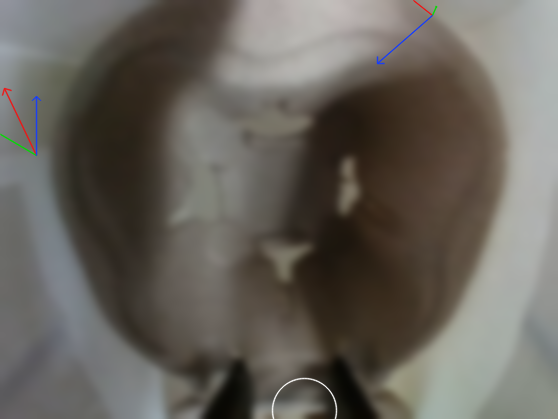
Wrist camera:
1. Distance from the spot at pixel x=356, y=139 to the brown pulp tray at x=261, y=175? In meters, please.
That's roughly 0.032 m.
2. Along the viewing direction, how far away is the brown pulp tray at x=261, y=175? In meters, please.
Maybe 0.094 m.
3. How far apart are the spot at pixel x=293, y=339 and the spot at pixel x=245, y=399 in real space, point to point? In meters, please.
About 0.024 m, straight-line.
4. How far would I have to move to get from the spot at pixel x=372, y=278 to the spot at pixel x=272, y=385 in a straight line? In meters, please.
They're about 0.047 m apart.
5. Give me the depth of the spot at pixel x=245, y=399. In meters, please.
It's 0.075 m away.
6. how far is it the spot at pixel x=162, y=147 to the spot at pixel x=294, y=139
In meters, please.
About 0.040 m, straight-line.
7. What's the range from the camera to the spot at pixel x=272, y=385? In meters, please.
Estimated at 0.082 m.
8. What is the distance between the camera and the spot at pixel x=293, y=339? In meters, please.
It's 0.084 m away.
